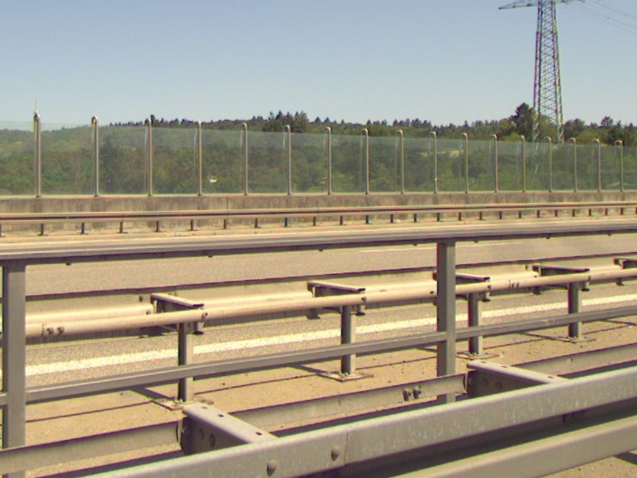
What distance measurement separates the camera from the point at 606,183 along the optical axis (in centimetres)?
4443

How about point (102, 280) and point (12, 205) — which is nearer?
point (102, 280)

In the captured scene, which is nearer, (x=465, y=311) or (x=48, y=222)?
(x=465, y=311)

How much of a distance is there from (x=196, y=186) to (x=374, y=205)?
7548 mm

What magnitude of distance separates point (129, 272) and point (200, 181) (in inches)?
599

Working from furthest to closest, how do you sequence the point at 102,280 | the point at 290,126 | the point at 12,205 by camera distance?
the point at 290,126 → the point at 12,205 → the point at 102,280

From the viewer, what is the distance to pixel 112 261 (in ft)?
48.2

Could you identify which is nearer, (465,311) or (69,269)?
(465,311)

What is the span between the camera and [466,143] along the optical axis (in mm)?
37143

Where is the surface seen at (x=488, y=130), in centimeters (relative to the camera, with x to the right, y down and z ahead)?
(761, -482, 3856)

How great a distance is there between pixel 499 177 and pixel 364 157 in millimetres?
8268

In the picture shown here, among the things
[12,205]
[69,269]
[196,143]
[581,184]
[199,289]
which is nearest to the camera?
[199,289]

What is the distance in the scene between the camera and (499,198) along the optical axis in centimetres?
3674

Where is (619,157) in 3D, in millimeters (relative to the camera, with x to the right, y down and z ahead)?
(15276, -4221, 45183)

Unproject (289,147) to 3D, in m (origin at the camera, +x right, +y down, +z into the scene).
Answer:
(-1.09, -3.31, 30.43)

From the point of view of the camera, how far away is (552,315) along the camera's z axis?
8694 mm

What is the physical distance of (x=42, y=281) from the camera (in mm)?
11397

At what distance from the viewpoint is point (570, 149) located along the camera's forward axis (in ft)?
139

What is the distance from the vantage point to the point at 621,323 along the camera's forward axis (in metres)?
8.13

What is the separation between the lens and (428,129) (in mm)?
35912

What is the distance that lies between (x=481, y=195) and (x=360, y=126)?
752 centimetres

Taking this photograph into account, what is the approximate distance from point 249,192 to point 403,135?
27.6 ft

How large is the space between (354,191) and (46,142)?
13111mm
